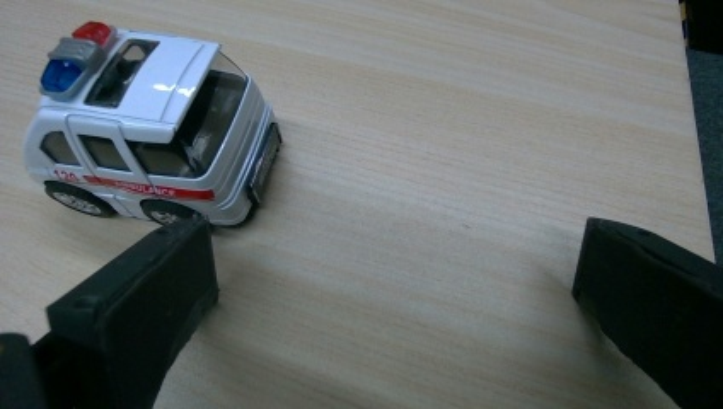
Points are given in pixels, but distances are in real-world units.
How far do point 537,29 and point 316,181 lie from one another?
4.26 inches

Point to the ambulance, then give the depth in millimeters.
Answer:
[156,140], 75 millimeters

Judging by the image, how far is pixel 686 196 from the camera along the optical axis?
109 millimetres

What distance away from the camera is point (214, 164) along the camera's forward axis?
0.085 meters

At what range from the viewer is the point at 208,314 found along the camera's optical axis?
0.094 metres

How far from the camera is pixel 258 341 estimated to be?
0.300ft

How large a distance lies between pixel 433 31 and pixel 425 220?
8.2cm

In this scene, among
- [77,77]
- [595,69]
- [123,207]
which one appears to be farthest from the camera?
[595,69]

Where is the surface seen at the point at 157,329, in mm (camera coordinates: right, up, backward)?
(-34, -21, -62)

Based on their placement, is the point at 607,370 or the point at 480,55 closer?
the point at 607,370

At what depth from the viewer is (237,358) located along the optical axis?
9.0 cm

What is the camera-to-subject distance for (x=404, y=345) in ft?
0.298

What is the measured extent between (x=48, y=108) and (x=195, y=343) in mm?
61

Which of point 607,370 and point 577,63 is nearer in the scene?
point 607,370

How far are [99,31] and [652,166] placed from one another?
0.155 meters

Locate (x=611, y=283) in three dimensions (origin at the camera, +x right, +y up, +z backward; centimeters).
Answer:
(5.1, -1.6, -7.5)

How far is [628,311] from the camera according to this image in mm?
72

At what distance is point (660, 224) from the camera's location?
10.5cm
